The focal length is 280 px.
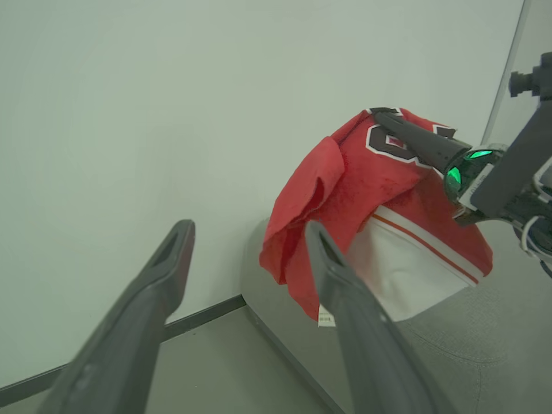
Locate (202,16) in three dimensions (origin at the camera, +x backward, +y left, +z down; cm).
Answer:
(-52.0, 13.7, -35.6)

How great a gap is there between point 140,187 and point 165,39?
0.283 m

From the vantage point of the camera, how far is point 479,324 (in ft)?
1.452

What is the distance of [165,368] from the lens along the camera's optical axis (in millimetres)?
665

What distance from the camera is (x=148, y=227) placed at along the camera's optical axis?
2.012ft

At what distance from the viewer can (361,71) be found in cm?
83.1

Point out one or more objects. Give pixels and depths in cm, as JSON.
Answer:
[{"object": "seat", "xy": [498, 356], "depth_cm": 41.0}]

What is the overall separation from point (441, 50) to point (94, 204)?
3.701 feet

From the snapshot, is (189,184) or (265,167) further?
(265,167)

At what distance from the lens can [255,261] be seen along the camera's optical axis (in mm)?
693

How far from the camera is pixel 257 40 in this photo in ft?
1.991

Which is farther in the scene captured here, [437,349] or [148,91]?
[148,91]

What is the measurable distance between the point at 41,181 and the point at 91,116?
0.146 metres

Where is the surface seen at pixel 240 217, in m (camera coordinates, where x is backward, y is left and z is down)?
(-0.773, 0.098, 0.029)

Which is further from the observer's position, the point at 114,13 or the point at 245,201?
the point at 245,201

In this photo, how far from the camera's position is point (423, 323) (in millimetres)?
443

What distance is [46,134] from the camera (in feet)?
1.417

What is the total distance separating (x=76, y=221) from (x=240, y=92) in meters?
0.438
